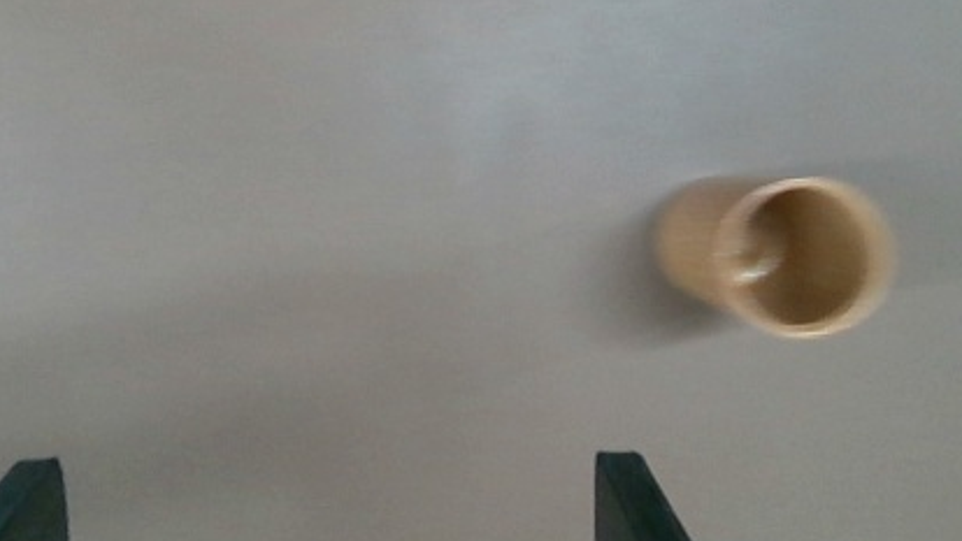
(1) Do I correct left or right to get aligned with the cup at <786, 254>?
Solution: right
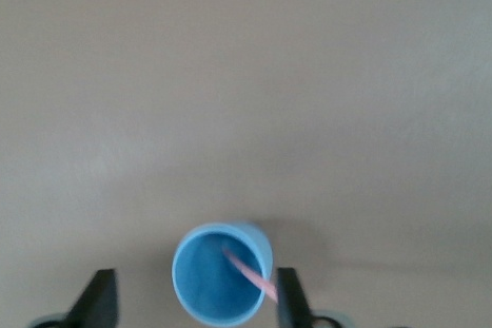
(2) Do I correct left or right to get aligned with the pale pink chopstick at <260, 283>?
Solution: right
